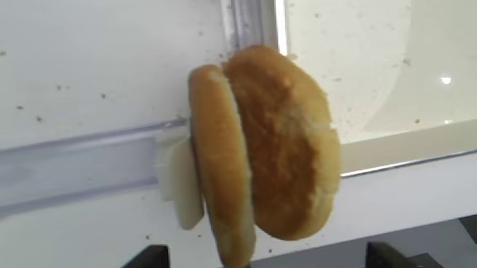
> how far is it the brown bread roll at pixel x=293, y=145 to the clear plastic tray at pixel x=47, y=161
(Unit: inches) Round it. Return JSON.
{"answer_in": 5}
